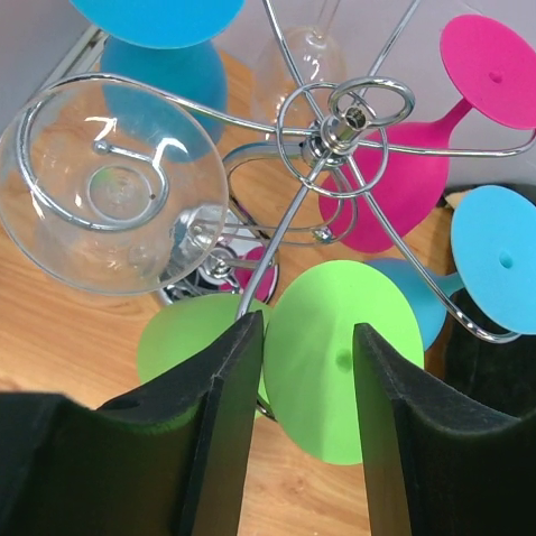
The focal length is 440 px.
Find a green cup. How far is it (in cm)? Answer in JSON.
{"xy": [307, 367], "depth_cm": 15.2}
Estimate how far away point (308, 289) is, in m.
0.158
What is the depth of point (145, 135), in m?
0.153
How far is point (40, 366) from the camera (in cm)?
41.6
